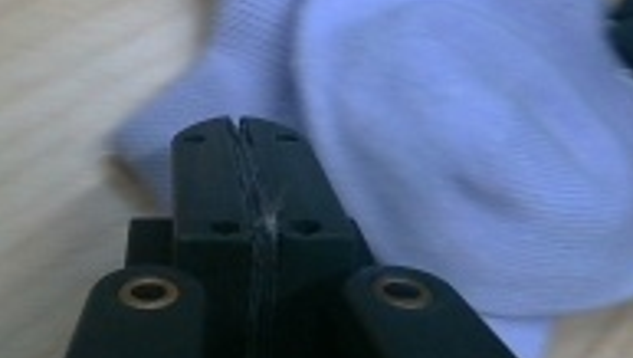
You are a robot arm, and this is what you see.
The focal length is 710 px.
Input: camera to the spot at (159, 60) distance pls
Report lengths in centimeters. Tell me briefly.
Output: The camera is 12.8 centimeters from the spot at (159, 60).
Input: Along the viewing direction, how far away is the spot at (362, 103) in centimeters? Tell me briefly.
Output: The depth is 11.7 centimeters.
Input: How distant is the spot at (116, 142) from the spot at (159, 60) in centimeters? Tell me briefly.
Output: Around 2.0 centimeters.
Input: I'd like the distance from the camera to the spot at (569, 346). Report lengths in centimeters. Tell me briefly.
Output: Somewhere near 12.9 centimeters.
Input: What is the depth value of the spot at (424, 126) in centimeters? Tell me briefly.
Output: 12.2 centimeters, roughly.
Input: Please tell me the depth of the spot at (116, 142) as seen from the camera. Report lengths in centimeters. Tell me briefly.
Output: The depth is 11.7 centimeters.
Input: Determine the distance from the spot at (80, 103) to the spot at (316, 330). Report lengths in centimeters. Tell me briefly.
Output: I get 6.7 centimeters.
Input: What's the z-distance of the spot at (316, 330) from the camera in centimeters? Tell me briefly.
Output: 7.3 centimeters, roughly.
